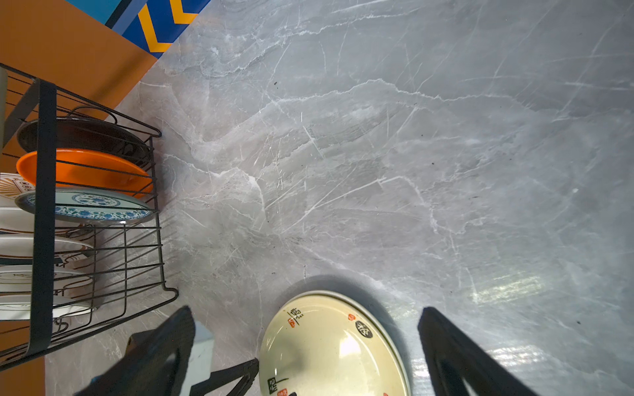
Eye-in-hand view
Q: Relative to the black plate @ (97, 135), is steering to the left a move away from or toward it?
(A) away from
(B) toward
A: (B) toward
Q: Suppose the image is mirrored across its vertical midline. Is the orange plate @ (71, 174) then right or left of centre?
(A) left
(B) right
A: (B) right
Q: Which way should the gripper drift, right or left, to steer clear of the black plate @ (97, 135)?
(A) left
(B) right
A: (B) right
